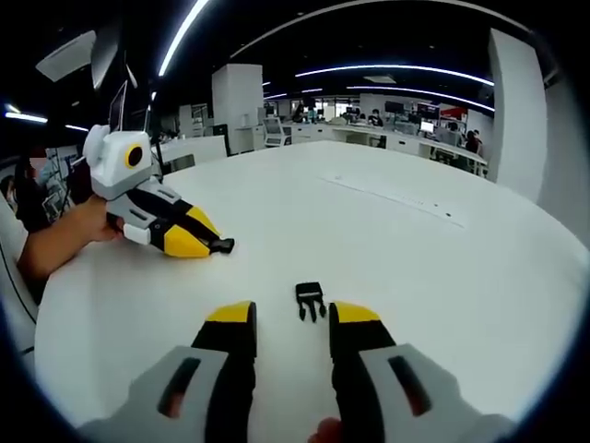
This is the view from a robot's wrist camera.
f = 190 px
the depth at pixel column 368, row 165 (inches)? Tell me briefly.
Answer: Depth: 19.7 in.
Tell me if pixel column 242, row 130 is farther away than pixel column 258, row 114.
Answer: yes
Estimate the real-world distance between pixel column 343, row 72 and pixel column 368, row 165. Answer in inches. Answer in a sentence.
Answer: I'd say 222.7 in.
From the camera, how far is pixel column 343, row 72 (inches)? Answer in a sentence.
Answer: It's roughly 167.9 in from the lens.
